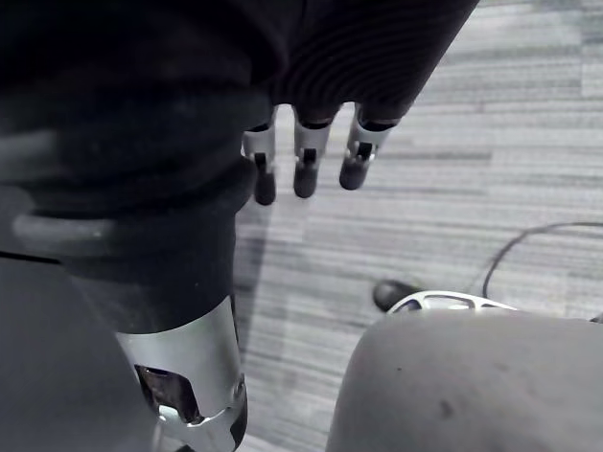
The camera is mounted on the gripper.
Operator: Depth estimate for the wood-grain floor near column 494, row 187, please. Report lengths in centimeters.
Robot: 55.7 centimetres
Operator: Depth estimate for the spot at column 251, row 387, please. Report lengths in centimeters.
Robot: 62.9 centimetres
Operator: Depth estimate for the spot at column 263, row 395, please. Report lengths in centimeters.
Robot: 61.7 centimetres
